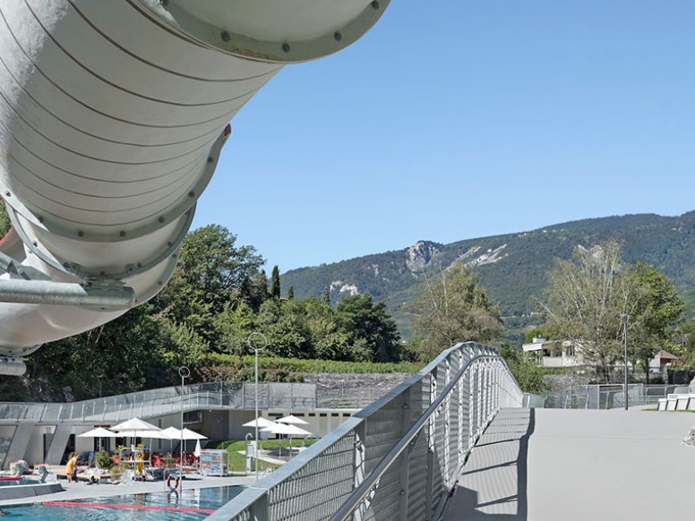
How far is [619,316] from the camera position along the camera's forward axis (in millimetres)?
61255

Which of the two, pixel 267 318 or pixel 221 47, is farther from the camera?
pixel 267 318

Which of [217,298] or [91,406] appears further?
[217,298]

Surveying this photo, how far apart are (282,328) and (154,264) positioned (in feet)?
211

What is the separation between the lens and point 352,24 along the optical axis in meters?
2.89

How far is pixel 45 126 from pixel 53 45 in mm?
580

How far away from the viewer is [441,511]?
25.3 ft

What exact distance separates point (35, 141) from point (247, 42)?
1.35 meters

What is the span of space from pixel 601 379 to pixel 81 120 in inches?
2388

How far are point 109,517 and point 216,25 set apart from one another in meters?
23.6

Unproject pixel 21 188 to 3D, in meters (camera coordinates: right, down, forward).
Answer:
(-1.47, -0.32, 4.18)

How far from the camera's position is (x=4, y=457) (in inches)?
1437

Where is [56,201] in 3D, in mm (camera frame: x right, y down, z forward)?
(-1291, -260, 4154)

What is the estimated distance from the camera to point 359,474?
13.7 ft

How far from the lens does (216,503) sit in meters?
25.3

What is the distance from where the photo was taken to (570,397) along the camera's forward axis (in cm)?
3224

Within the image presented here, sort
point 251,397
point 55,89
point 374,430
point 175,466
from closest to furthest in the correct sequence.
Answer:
1. point 55,89
2. point 374,430
3. point 175,466
4. point 251,397

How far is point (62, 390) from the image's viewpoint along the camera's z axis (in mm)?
49491

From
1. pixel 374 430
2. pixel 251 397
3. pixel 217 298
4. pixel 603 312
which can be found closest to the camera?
pixel 374 430

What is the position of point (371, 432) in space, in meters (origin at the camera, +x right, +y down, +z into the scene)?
(0.11, 0.80, 4.50)

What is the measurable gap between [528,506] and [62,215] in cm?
534

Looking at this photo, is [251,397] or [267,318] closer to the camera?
[251,397]

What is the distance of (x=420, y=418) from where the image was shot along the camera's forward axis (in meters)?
5.44
